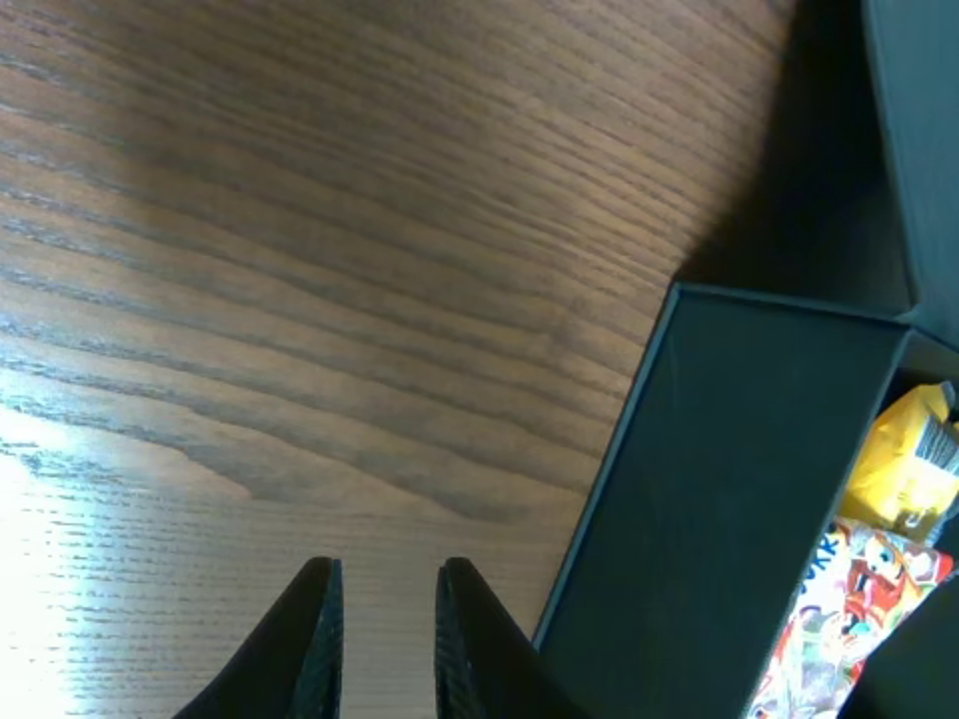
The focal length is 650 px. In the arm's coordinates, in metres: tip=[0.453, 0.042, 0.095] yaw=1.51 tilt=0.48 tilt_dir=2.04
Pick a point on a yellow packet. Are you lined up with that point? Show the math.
Yellow packet: at (912, 460)
Going straight down, the gripper lands at: (233, 403)
Error right in the image ~ 0.251 m
Error up in the image ~ -0.036 m
Image right, in the arm's axes = (cos(yaw), sin(yaw)) = (cos(1.51), sin(1.51)) = (0.061, 0.998)
Image up, in the arm's axes = (-sin(yaw), cos(yaw)) = (-0.998, 0.061)
Move = error right * image right + error up * image up = 0.251 * (0.061, 0.998) + (-0.036) * (-0.998, 0.061) = (0.051, 0.248) m
Target = tip + move = (0.453, 0.042) + (0.051, 0.248) = (0.504, 0.290) m
Distance to move = sqrt(0.051**2 + 0.248**2) = 0.253 m
Lined up (within 0.02 m)? 0.253 >= 0.02, so no
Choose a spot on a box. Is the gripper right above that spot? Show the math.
Box: at (722, 480)
Going straight down, the gripper lands at: (233, 403)
Error right in the image ~ 0.147 m
Error up in the image ~ -0.028 m
Image right, in the arm's axes = (cos(yaw), sin(yaw)) = (cos(1.51), sin(1.51)) = (0.061, 0.998)
Image up, in the arm's axes = (-sin(yaw), cos(yaw)) = (-0.998, 0.061)
Move = error right * image right + error up * image up = 0.147 * (0.061, 0.998) + (-0.028) * (-0.998, 0.061) = (0.037, 0.145) m
Target = tip + move = (0.453, 0.042) + (0.037, 0.145) = (0.490, 0.187) m
Distance to move = sqrt(0.037**2 + 0.145**2) = 0.150 m
Lined up (within 0.02 m)? 0.150 >= 0.02, so no
